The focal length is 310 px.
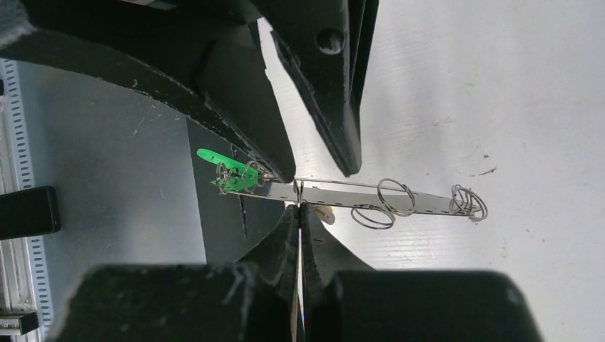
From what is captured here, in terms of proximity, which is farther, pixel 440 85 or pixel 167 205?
pixel 167 205

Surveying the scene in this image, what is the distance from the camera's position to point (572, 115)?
0.296 m

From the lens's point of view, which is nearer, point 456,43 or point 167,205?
point 456,43

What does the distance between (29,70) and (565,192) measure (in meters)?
0.778

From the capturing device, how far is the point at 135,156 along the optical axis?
458 mm

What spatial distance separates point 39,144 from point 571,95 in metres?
0.743

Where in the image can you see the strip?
[342,196]

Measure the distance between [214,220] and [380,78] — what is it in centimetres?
28.0

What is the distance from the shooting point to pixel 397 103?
34.3 cm

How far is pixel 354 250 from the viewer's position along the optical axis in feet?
1.197

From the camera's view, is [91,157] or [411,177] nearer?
[411,177]

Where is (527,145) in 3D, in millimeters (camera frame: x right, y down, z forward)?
(226, -28, 308)

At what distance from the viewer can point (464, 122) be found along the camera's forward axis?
0.324 metres

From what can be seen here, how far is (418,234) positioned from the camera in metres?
0.342

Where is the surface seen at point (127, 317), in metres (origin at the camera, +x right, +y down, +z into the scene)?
(-0.017, 0.014, 0.030)

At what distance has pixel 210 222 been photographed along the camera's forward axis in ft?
1.384

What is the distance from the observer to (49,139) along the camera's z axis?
51.2cm

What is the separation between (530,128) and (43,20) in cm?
37.3
